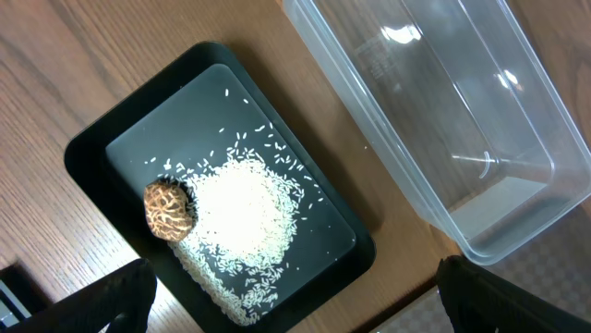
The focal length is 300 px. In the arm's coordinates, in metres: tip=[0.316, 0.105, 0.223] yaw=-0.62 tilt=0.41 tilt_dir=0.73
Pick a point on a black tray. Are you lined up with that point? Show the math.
Black tray: pixel (162, 126)
Spot straight below the gripper: (276, 186)
Offset right in the picture ≈ -0.119 m
Offset up in the picture ≈ 0.064 m
Picture right, in the arm's axes = (cos(yaw), sin(yaw)) = (cos(-0.62), sin(-0.62)) = (0.814, -0.581)
Picture up, in the arm's axes = (-sin(yaw), cos(yaw)) = (0.581, 0.814)
Move = offset right * picture right + offset up * picture up = -0.119 * (0.814, -0.581) + 0.064 * (0.581, 0.814) = (-0.060, 0.121) m
Goal = tip + move = (0.316, 0.105) + (-0.060, 0.121) = (0.256, 0.226) m
Length of the move = sqrt((-0.060)^2 + 0.121^2) = 0.135 m
Lined up (within 0.02 m)? 0.135 >= 0.02, so no
